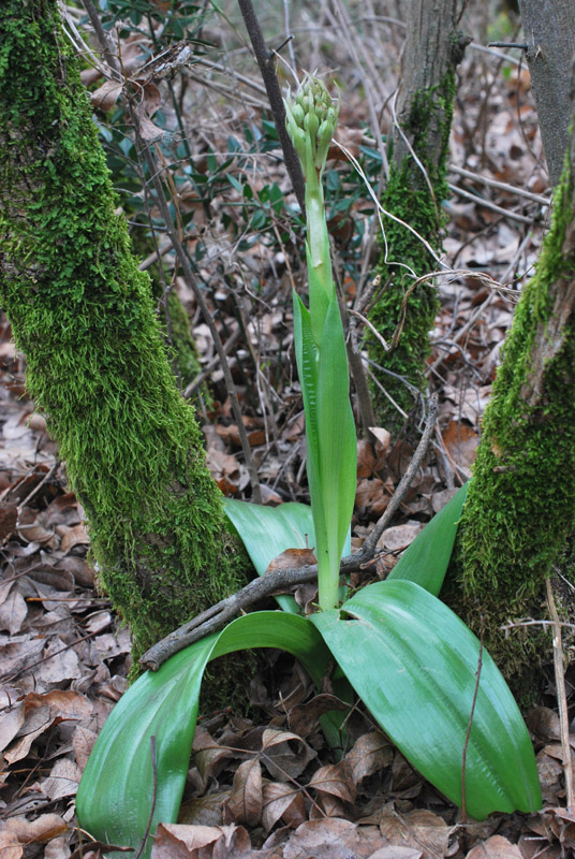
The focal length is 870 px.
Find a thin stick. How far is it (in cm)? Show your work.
Position in the image: (288, 574)
Edge pixels: (150, 669), (436, 418)
Apparent size = √((436 − 150)² + (669 − 418)²) = 381 px
True size ≈ 24.3 cm
Depth = focal length × true size ÷ apparent size = 870 × 24.3 ÷ 381 = 55.5 cm
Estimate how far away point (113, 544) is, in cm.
56.4
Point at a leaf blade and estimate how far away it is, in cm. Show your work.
Position in the image: (436, 694)
Edge pixels: (356, 595), (528, 810)
Apparent size = √((528 − 356)² + (810 − 595)²) = 275 px
True size ≈ 14.9 cm
Depth = focal length × true size ÷ apparent size = 870 × 14.9 ÷ 275 = 47.1 cm
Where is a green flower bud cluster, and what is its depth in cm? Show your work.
Position in the image: (311, 124)
Edge pixels: (308, 177), (311, 76)
Apparent size = √((311 − 308)² + (177 − 76)²) = 101 px
True size ≈ 5.8 cm
Depth = focal length × true size ÷ apparent size = 870 × 5.8 ÷ 101 = 50.0 cm
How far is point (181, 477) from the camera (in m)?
0.567
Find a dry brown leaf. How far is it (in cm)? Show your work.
Position in the image: (246, 795)
Edge pixels: (240, 823), (252, 758)
Apparent size = √((252 − 240)² + (823 − 758)²) = 66 px
True size ≈ 3.8 cm
Depth = focal length × true size ÷ apparent size = 870 × 3.8 ÷ 66 = 50.1 cm
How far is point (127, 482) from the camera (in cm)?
54.7
